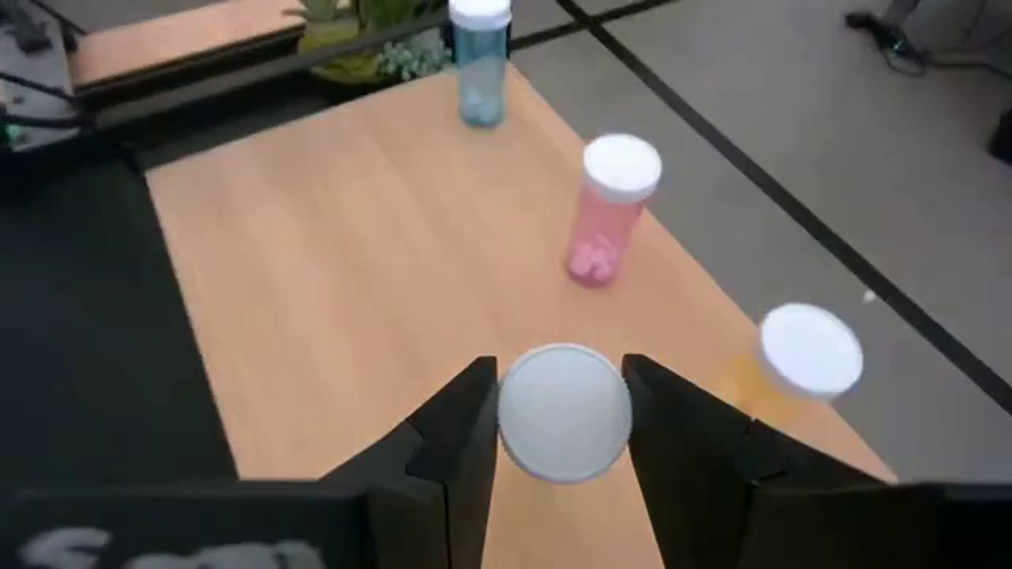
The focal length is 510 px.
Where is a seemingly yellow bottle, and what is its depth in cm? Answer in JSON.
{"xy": [557, 406], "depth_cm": 9.8}
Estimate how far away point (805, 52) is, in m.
2.010
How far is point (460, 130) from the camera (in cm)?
26.2
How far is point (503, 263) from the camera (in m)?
0.220
